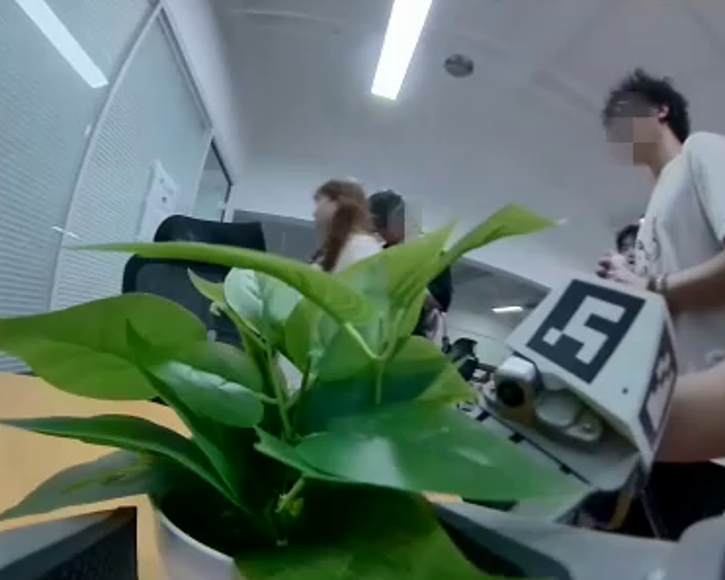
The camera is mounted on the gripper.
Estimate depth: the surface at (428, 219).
approximately 3.64m
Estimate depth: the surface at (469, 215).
approximately 3.70m
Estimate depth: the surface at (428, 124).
approximately 3.44m
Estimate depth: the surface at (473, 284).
approximately 4.42m
